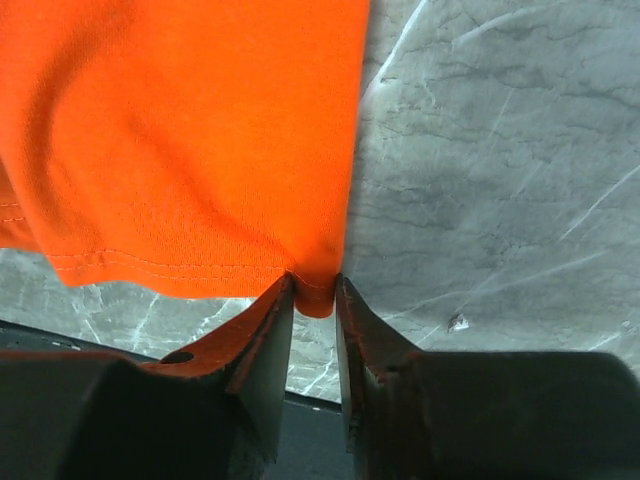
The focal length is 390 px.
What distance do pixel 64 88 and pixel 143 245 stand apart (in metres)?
0.057

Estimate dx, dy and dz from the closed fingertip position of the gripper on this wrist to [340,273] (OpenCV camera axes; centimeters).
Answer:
(1.0, -0.5, -0.2)

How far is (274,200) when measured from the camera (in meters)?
0.130

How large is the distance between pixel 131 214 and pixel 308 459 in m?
0.177

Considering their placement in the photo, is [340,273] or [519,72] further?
[340,273]

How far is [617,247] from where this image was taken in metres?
0.125

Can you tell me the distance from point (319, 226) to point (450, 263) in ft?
0.158

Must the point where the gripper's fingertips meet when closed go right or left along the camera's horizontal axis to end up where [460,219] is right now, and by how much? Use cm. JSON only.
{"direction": "right", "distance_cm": 4.9}

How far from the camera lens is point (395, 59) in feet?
0.342

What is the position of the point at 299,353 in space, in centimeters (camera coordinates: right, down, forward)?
(-1.3, 5.3, 18.1)

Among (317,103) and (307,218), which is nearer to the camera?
(317,103)

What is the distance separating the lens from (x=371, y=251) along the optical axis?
0.463ft

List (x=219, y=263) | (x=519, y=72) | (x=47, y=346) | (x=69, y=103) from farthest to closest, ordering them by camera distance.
(x=47, y=346) → (x=219, y=263) → (x=69, y=103) → (x=519, y=72)

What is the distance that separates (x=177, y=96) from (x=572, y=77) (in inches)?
4.27

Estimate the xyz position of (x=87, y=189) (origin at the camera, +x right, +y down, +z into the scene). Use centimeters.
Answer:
(-8.5, -1.7, 13.8)

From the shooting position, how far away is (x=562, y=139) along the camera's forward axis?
10.9cm

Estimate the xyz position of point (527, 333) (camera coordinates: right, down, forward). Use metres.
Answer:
(0.077, 0.037, 0.152)

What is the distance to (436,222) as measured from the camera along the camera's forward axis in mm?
130

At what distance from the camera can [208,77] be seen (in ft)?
0.364

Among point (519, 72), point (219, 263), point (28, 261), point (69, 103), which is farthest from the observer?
point (28, 261)

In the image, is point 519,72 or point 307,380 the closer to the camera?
point 519,72

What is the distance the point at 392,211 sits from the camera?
130mm

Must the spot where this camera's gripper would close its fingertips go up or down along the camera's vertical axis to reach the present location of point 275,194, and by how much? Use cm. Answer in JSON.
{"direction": "up", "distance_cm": 3.3}

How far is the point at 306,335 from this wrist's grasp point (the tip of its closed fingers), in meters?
0.034

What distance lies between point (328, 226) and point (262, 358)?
0.054 m

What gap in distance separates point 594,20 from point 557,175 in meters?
0.040

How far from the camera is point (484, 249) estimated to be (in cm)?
13.3
